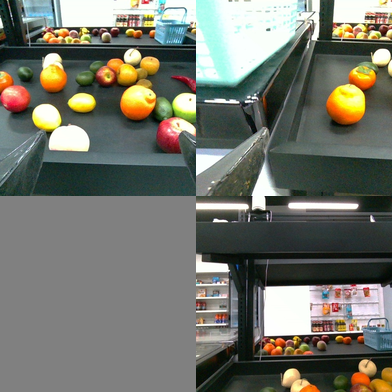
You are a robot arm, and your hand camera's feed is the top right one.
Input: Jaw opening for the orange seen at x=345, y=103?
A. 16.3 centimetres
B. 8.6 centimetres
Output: B. 8.6 centimetres
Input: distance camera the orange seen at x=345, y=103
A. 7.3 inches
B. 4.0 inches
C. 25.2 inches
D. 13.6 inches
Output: D. 13.6 inches
